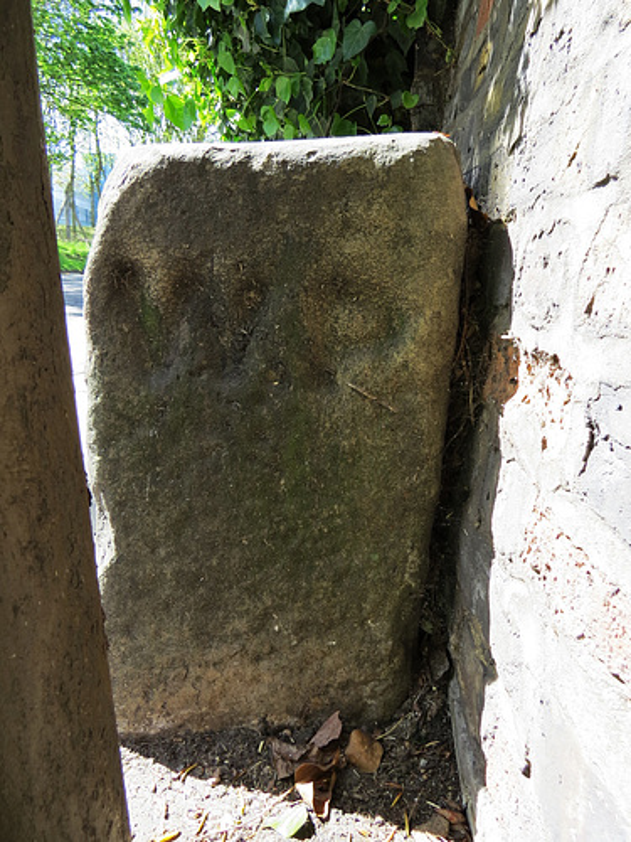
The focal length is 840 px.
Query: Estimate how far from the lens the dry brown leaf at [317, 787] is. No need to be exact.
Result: approx. 84 centimeters
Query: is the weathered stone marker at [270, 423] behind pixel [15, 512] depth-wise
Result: yes
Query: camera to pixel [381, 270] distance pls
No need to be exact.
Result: approx. 82 centimeters
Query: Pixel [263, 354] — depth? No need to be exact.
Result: approx. 86 centimeters
